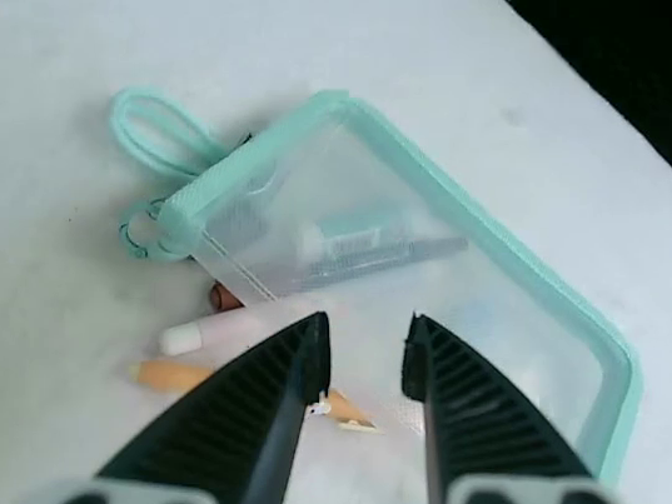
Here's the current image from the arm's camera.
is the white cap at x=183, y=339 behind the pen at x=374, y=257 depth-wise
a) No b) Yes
a)
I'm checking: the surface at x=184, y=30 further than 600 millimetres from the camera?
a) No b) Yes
a)
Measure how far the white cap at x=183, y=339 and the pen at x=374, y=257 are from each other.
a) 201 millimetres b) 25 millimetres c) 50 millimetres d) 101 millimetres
d)
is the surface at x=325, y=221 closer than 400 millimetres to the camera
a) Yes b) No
a)
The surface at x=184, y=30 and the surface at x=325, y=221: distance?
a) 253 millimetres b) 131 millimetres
b)
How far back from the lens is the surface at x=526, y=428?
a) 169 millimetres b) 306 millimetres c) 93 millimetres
c)
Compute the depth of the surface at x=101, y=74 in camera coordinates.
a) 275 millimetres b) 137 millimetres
a)
